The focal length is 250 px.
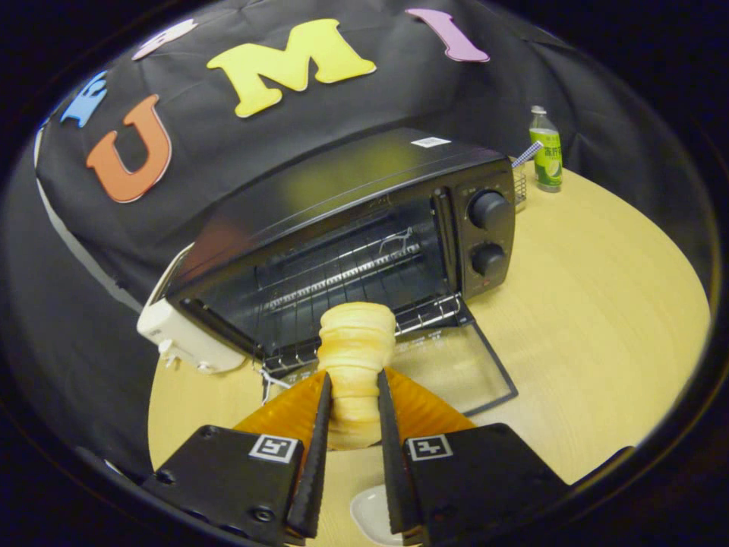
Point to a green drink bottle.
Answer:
[547,152]

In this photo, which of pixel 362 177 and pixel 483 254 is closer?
pixel 362 177

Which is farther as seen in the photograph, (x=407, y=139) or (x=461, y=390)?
(x=407, y=139)

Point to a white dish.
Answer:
[373,516]

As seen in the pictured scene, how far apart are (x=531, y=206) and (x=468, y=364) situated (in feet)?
1.133

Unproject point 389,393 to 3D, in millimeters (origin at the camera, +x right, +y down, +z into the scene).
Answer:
(12, 66, 103)

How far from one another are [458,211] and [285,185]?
185 mm

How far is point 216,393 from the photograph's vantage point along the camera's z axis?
0.897 ft

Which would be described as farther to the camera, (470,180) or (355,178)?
(355,178)

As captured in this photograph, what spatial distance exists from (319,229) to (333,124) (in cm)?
44.6

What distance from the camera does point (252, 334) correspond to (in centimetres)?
25.3

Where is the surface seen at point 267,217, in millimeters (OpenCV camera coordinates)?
(-81, -54, 188)

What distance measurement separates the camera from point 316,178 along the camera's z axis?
226 mm

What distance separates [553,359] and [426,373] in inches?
5.74

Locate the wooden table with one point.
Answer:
(593, 304)

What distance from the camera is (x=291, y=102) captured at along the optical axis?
15.30 inches

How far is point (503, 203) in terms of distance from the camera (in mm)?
159

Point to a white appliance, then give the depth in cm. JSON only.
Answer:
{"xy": [187, 334], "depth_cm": 23.7}

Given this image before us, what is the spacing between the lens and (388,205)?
0.155 metres

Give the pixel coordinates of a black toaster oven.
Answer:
[350, 227]

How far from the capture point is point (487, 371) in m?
0.207

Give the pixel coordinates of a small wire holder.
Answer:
(519,184)

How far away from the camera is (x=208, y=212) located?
0.480 metres
